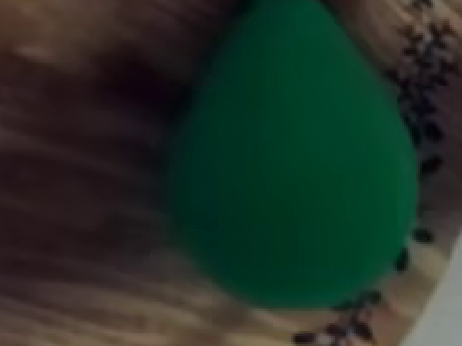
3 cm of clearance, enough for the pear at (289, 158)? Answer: no
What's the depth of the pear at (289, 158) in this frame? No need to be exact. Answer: I'd estimate 0.17 m.
